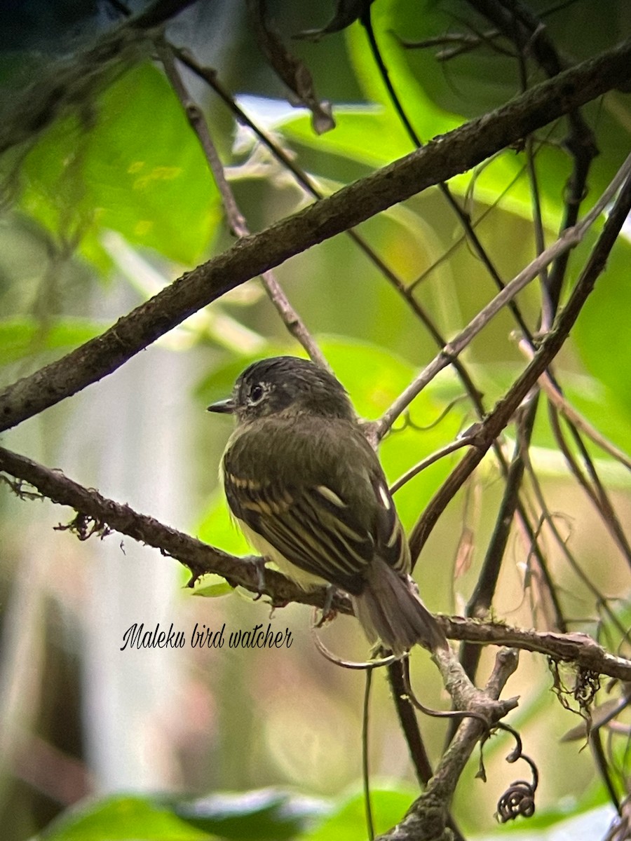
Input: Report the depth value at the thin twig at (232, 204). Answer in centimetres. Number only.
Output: 46.6
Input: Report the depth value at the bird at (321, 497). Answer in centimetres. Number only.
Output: 43.2
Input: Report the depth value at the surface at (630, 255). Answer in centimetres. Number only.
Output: 46.3
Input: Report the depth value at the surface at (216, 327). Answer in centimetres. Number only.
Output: 51.4
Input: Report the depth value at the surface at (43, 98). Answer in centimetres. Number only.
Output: 40.0
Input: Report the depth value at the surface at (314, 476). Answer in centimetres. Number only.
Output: 43.9
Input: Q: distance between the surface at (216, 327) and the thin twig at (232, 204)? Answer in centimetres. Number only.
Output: 6.4
